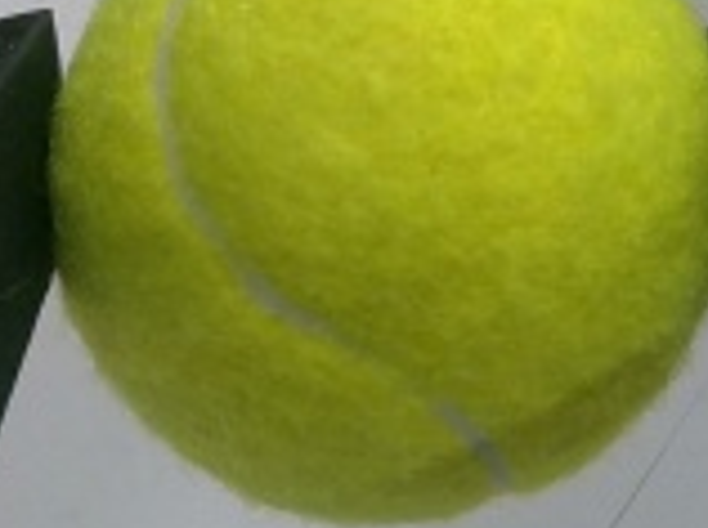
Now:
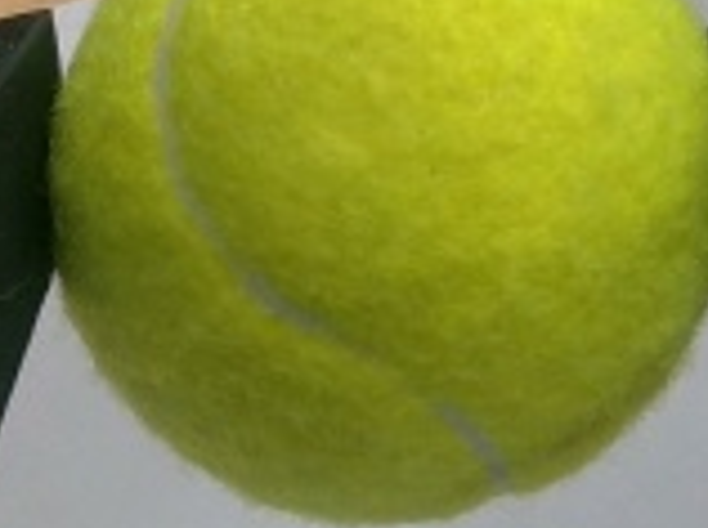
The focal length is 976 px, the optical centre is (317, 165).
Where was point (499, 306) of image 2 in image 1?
moved
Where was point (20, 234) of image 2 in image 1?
on the gripper
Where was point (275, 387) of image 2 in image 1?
moved
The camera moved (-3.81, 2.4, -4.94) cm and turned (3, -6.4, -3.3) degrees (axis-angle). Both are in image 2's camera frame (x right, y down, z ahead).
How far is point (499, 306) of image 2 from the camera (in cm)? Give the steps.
Same point in image 1: it moved, so can't triangulate
Depth ≈ 8.5 cm
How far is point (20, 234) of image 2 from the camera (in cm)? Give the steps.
Same point in image 1: it moves with the camera, so can't triangulate
Depth ≈ 9.6 cm
